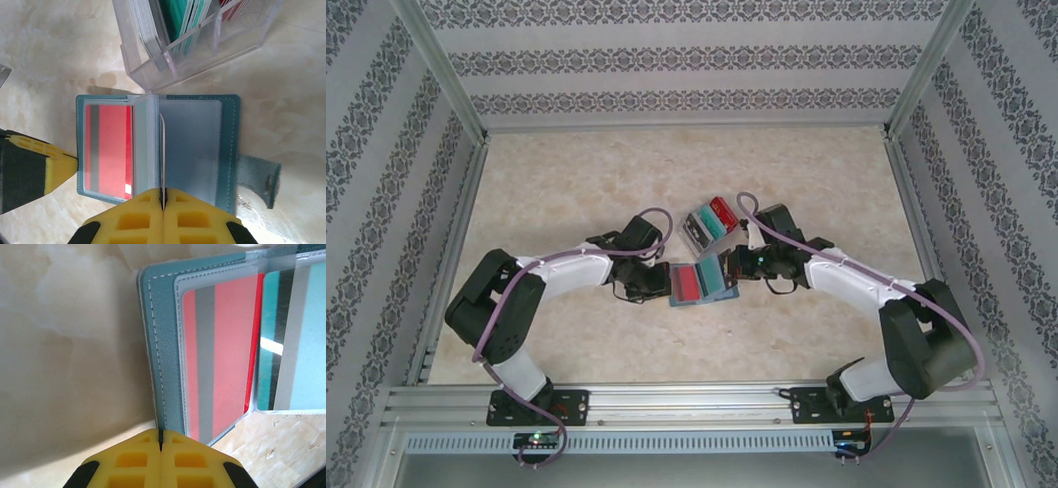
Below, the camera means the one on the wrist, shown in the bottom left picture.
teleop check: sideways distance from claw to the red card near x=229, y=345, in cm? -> 3.2 centimetres right
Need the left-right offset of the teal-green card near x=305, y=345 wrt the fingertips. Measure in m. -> 0.075 metres right
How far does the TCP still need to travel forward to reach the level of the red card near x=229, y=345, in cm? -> 2.0 centimetres
